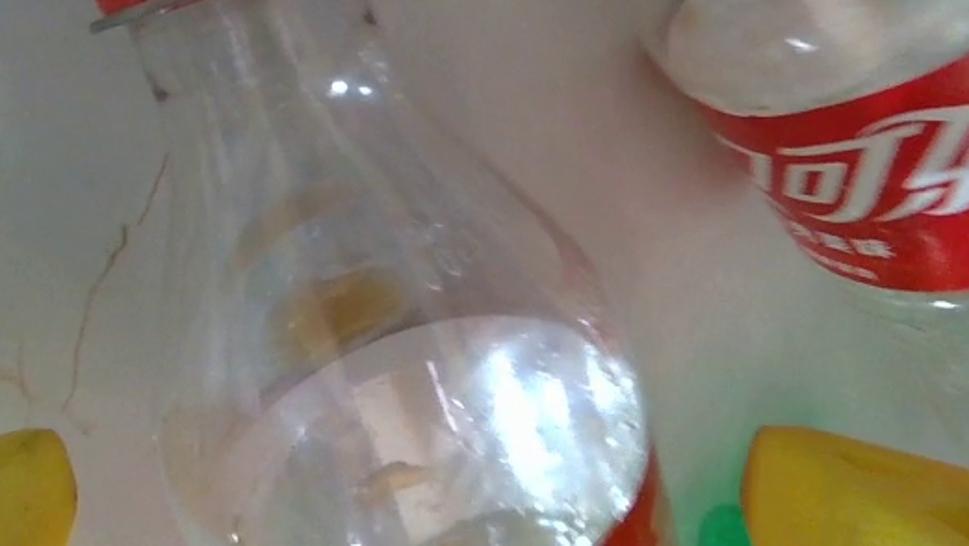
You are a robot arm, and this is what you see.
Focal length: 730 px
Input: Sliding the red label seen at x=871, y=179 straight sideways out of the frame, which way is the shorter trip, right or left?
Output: right
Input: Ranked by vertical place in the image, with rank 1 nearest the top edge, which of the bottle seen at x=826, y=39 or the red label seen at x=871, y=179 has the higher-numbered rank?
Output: the red label
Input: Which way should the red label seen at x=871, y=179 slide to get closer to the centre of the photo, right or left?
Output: left
